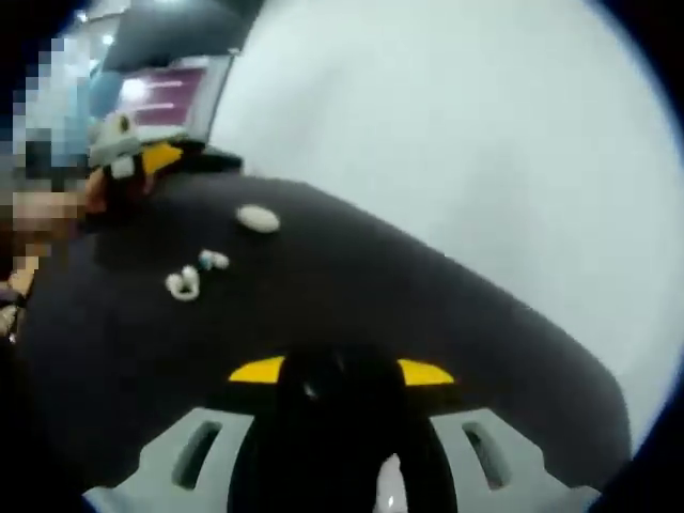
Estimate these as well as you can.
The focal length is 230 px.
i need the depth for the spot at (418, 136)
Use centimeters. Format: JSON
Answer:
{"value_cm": 49.5}
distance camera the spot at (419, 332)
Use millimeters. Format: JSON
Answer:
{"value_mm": 190}
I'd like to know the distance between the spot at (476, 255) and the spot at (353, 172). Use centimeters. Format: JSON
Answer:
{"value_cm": 43.0}
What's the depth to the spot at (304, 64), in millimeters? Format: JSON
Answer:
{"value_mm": 751}
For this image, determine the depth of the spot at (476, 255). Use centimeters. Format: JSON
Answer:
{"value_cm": 43.2}
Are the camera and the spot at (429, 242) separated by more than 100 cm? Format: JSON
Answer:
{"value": false}
